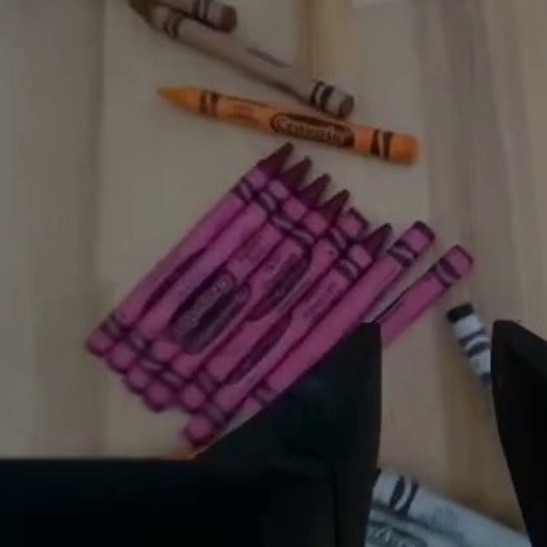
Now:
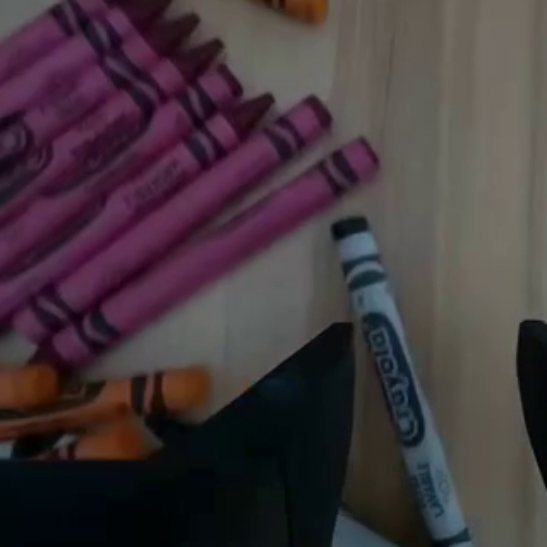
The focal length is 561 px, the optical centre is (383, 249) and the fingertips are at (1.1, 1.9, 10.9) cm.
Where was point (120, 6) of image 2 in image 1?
[277, 178]
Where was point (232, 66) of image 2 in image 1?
[358, 207]
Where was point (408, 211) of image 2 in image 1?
[500, 294]
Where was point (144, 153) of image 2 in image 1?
[311, 280]
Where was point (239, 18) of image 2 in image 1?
[357, 170]
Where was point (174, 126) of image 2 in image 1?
[327, 257]
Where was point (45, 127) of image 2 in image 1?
[243, 272]
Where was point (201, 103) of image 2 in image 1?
[342, 238]
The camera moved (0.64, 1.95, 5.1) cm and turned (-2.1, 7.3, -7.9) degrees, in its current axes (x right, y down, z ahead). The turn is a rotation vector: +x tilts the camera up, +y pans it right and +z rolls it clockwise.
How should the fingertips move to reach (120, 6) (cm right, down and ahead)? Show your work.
Same point in image 1: (277, 178)
Lens distortion: small
Without the rotation = (277, 178) rotated by (2.1, -7.3, 7.9) degrees = (213, 135)
Shift in y = 135 - 6 = 129 px
Pixels from centre = 135 - 249 = -114 px
Depth = (focal length × move down - pixels from centre × move ahead) / shift = (561 × 1.95 - (-114) × 5.1) / 129 = (1093.95 - (-581.4)) / 129 = 1675.35 / 129 = 13.0 cm
Right of the camera = (x - centre x) × depth / focal length = (120 - 383) × 13.0 / 561 = -6.1 cm
Down from the camera = (y - centre y) × depth / focal length = (6 - 249) × 13.0 / 561 = -5.6 cm
From the fingertips = (right, down, depth) - fingertips = (-6.1, -5.6, 13.0) - (1.1, 1.9, 10.9) = (-7.2, -7.5, 2.1) cm
Between the fingers? no
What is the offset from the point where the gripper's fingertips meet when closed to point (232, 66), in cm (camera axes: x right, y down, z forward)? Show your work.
Same point in image 1: (358, 207)
Lens distortion: small
Without the rotation = (358, 207) rotated by (2.1, -7.3, 7.9) degrees = (293, 178)
Shift in y = 178 - 66 = 112 px
Pixels from centre = 178 - 249 = -71 px
Depth = (focal length × move down - pixels from centre × move ahead) / shift = (561 × 1.95 - (-71) × 5.1) / 112 = (1093.95 - (-362.1)) / 112 = 1456.05 / 112 = 13.0 cm
Right of the camera = (x - centre x) × depth / focal length = (232 - 383) × 13.0 / 561 = -3.5 cm
Down from the camera = (y - centre y) × depth / focal length = (66 - 249) × 13.0 / 561 = -4.2 cm
From the fingertips = (right, down, depth) - fingertips = (-3.5, -4.2, 13.0) - (1.1, 1.9, 10.9) = (-4.6, -6.1, 2.1) cm
Between the fingers? no
